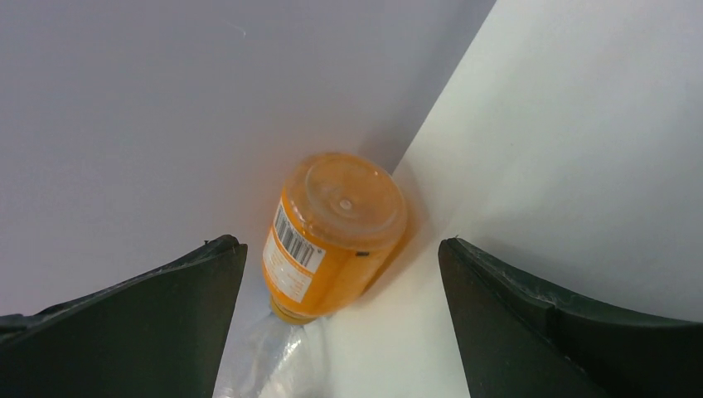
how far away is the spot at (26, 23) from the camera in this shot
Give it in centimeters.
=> 13.5
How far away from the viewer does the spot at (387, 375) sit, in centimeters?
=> 18.2
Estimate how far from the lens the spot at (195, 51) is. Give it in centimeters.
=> 15.7
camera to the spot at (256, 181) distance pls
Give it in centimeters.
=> 20.7
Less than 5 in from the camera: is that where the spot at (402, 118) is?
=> no
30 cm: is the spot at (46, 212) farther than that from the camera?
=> no
